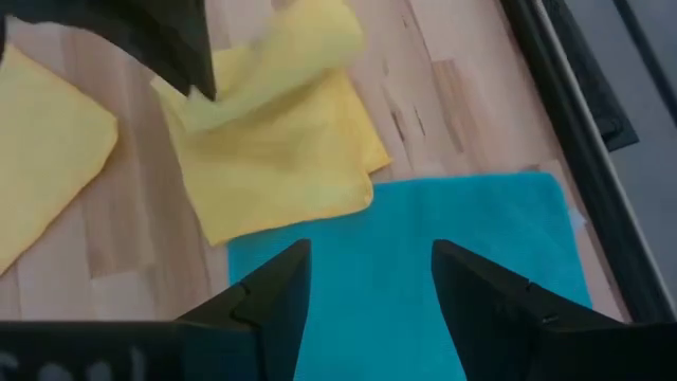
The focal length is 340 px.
### The spot at pixel x=592, y=68 is how far from the camera (centimetres)?
66.6 cm

### Give the 3D distance separating the spot at pixel x=380, y=54 and the spot at pixel x=590, y=43. (in centimetres)
158.3 cm

### depth from camera for the spot at pixel x=296, y=319
(in centimetres)
8.4 cm

### How far from the spot at pixel x=592, y=68 is the spot at pixel x=296, y=319 (centimetres)?
81.8 cm

### Would the spot at pixel x=333, y=186 be more than 50 cm from the camera in this shot? Reply YES or NO.
NO

### How far into the scene is the spot at pixel x=590, y=43, counting from the camera (centimetres)?
142.4 cm

### How much distance separates the camera from the spot at pixel x=380, y=54 (centimetres)?
31.3 cm

